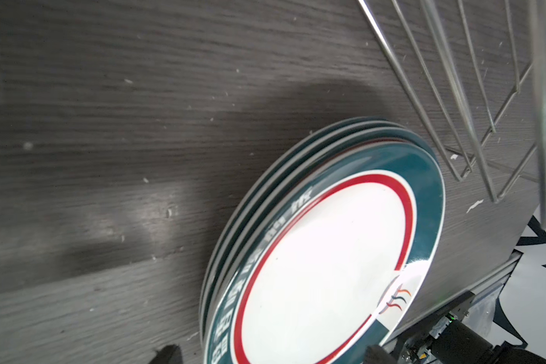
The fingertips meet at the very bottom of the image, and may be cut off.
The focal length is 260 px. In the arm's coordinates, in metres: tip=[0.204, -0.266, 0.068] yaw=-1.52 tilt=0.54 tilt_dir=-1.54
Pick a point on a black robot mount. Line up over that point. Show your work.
Black robot mount: pixel (470, 354)
Spot straight below the gripper: (236, 312)
Offset right in the image: about 0.325 m
Offset up in the image: about -0.234 m
Image right, in the arm's axes = (cos(yaw), sin(yaw)) = (cos(-1.52), sin(-1.52)) = (0.051, -0.999)
Image up, in the arm's axes = (-sin(yaw), cos(yaw)) = (0.999, 0.051)
Move = offset right * image right + offset up * image up = 0.325 * (0.051, -0.999) + (-0.234) * (0.999, 0.051) = (-0.217, -0.337) m
Target = tip + move = (0.204, -0.266) + (-0.217, -0.337) = (-0.013, -0.603) m
Distance to move = sqrt((-0.217)^2 + (-0.337)^2) = 0.401 m
Lined up to begin with (within 0.02 m)? 0.401 >= 0.02, so no
